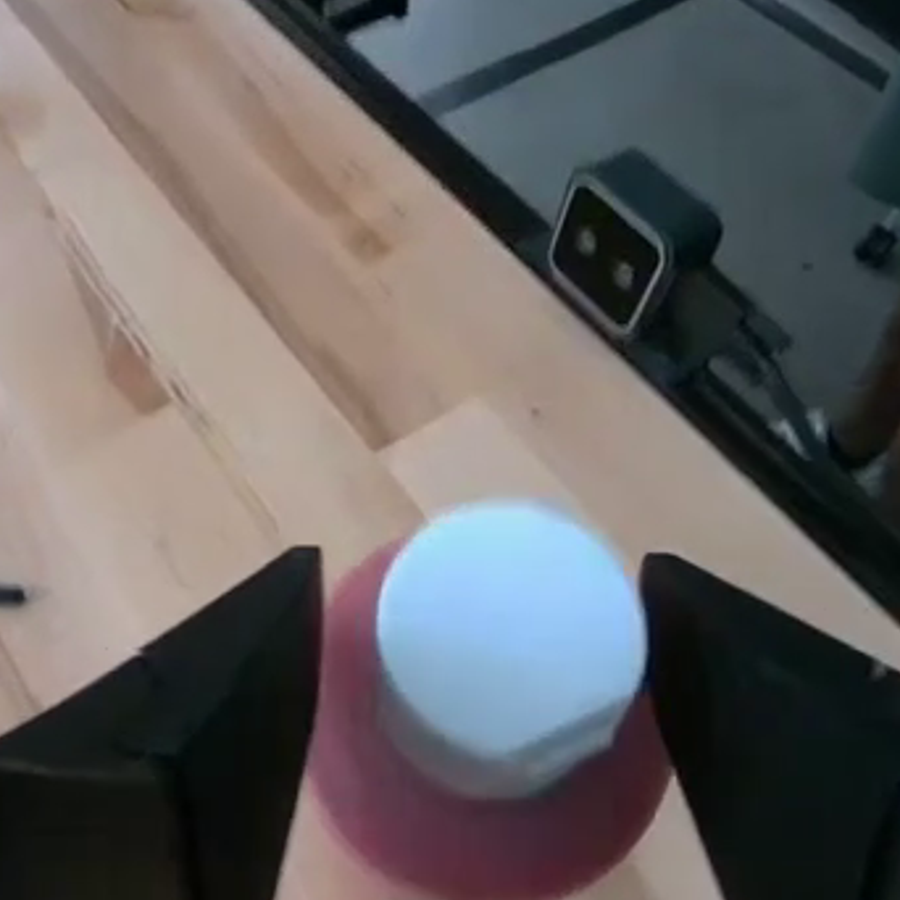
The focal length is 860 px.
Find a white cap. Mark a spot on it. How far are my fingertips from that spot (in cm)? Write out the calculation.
Where the fingertips would meet: at (487, 607), depth: about 11.0 cm
White cap: at (511, 609), depth: about 8.6 cm
Forward = object depth - fingertip depth = 8.6 - 11.0 = -2.4 cm
Right of the fingertips: about 0.0 cm
Down from the fingertips: about -0.4 cm
Straight-line distance = sqrt(forward^2 + right^2 + down^2) = sqrt((-2.4)^2 + 0.0^2 + (-0.4)^2) = 2.4 cm
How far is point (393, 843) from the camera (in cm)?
10.2
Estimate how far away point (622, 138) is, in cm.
153.5
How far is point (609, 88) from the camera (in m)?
1.60
